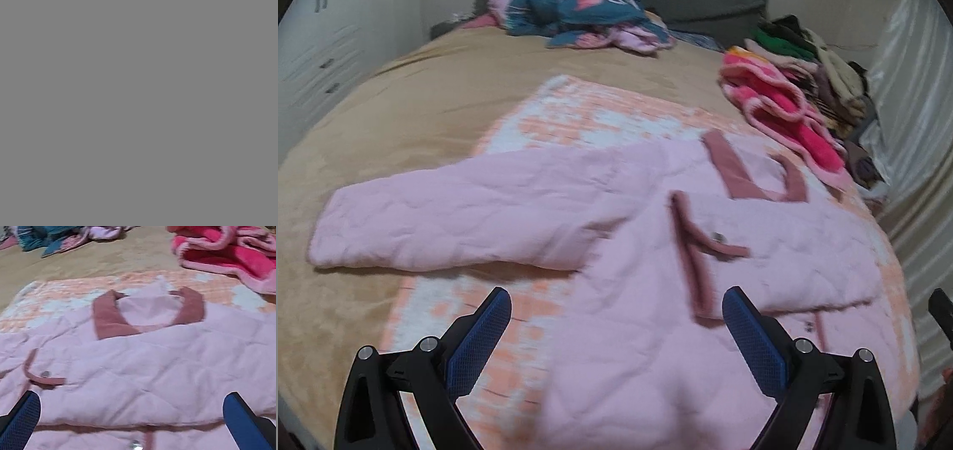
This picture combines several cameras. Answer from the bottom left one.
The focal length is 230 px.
Operator: How far is point (274, 332) from where the picture was taken? (in centimeters) Format: JSON
Robot: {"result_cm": 31.8}
Operator: So how far is point (274, 332) from the bright pink fleece at (232, 244)? (in centimeters) Format: JSON
Robot: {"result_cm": 45.0}
Operator: Which of these two is further from the camera: point (263, 258), the bright pink fleece at (232, 244)? Format: JSON
Robot: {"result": "bright pink fleece at (232, 244)"}
Operator: Which is nearer to the camera, would you say: point (3, 366) or the pink quilted jacket at (155, 370)? Format: JSON
Robot: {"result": "pink quilted jacket at (155, 370)"}
Operator: What depth would a depth sensor at the camera report for point (50, 417)? (in centimeters) Format: JSON
Robot: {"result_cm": 27.0}
Operator: Could you check which is nearer to the camera, point (186, 445) or point (132, 311)? Format: JSON
Robot: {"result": "point (186, 445)"}
